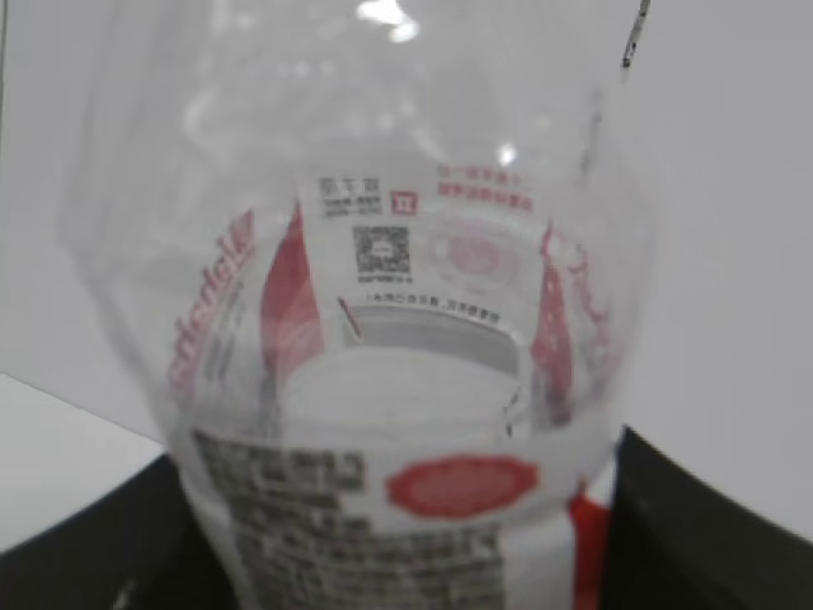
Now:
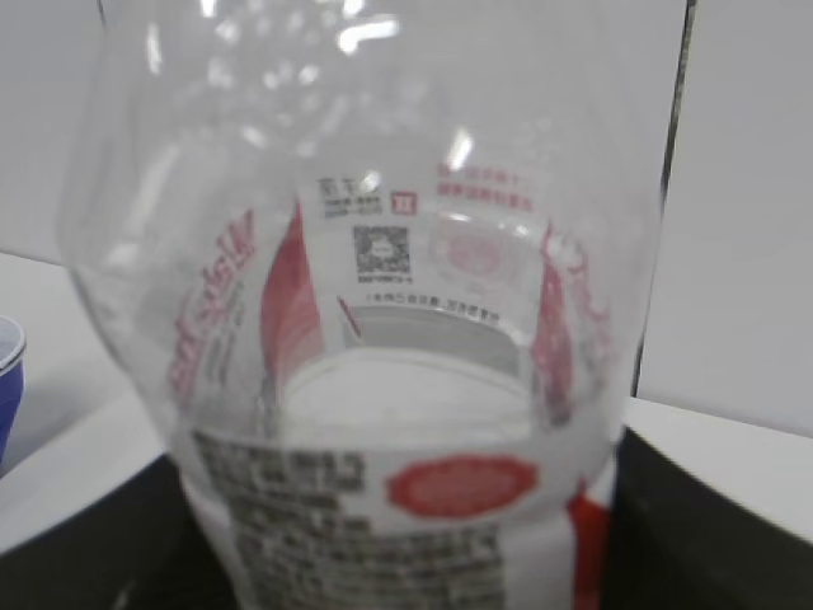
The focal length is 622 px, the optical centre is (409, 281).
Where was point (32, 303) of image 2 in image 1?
out of view
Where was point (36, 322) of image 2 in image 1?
out of view
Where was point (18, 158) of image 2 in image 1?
out of view
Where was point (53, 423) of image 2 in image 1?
out of view
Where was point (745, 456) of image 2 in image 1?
out of view
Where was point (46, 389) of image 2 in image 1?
out of view
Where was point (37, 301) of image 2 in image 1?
out of view
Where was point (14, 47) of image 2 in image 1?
out of view
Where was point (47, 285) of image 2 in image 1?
out of view
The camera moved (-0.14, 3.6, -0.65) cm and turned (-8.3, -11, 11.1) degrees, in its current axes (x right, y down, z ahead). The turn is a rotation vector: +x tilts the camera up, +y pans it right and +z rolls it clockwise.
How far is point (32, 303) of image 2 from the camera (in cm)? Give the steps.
Same point in image 1: out of view, so can't triangulate
Depth ~ 53.1 cm
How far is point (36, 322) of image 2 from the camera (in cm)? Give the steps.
Same point in image 1: out of view, so can't triangulate
Depth ~ 50.1 cm
